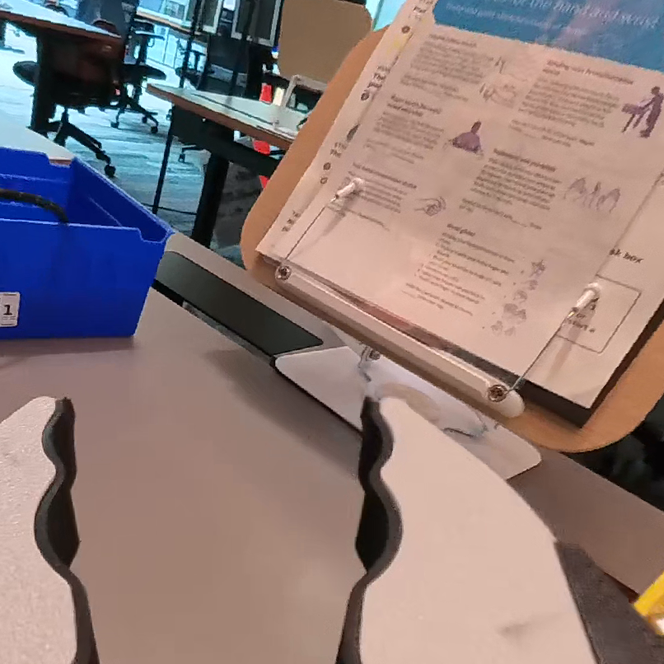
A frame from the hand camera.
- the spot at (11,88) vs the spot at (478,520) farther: spot at (11,88)
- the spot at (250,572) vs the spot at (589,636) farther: spot at (250,572)
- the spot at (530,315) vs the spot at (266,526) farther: spot at (530,315)
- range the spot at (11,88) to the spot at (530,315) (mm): 5295
